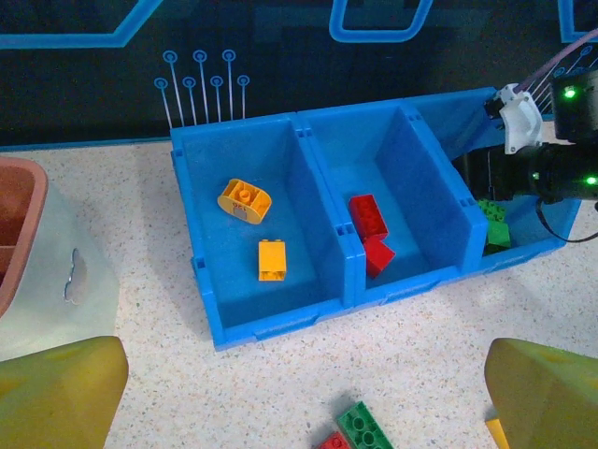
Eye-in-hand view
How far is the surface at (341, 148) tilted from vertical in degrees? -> Roughly 2 deg.
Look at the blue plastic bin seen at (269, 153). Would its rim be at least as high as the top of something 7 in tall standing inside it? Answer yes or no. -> No.
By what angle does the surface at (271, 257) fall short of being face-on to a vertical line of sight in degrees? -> Roughly 5 deg.
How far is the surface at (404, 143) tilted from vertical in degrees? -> Roughly 2 deg.
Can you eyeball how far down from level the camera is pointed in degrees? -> Roughly 59 deg.
